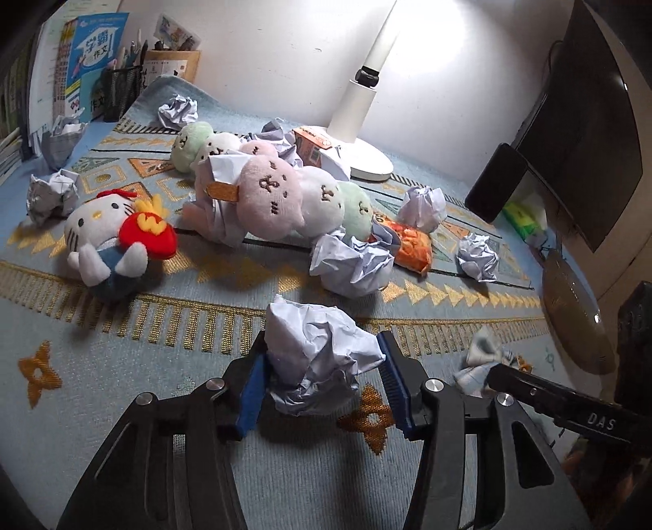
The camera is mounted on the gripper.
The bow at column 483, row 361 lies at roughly 15 cm from the camera.
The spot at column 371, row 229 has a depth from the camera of 18 cm.
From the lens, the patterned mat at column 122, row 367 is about 9 cm away.
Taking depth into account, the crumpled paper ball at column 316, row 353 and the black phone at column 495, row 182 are 48 cm apart.
